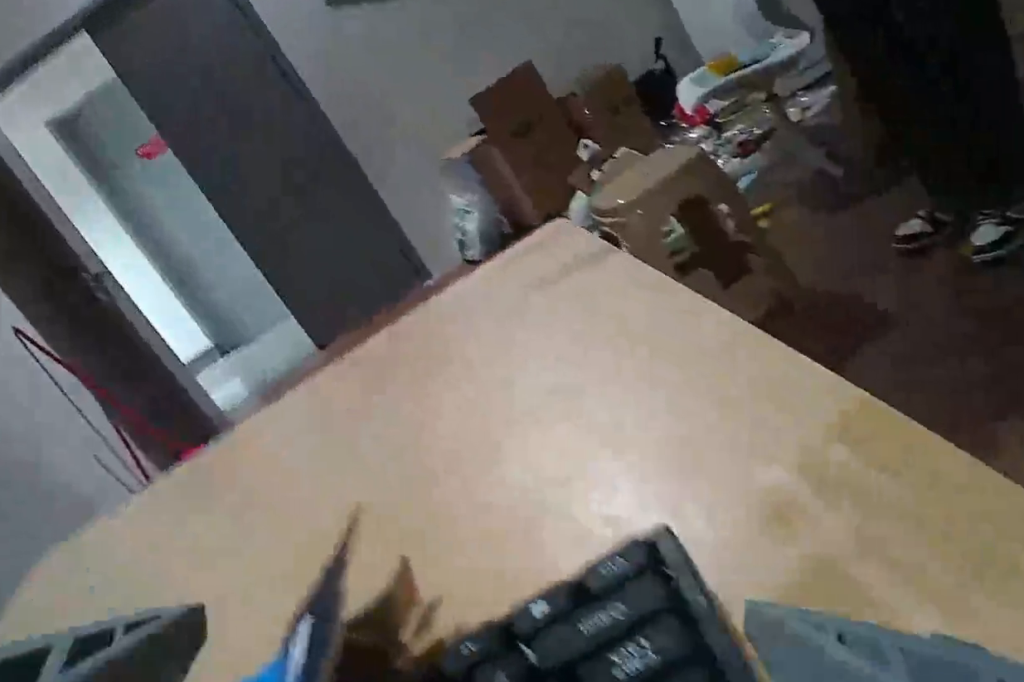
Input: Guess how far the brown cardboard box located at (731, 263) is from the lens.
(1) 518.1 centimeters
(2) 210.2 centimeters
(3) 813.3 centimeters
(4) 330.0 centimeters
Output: 2
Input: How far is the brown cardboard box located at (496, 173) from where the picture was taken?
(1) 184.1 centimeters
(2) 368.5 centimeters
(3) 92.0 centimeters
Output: 2
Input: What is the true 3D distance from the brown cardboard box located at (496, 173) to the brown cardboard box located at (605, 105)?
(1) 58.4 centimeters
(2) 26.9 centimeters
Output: 1
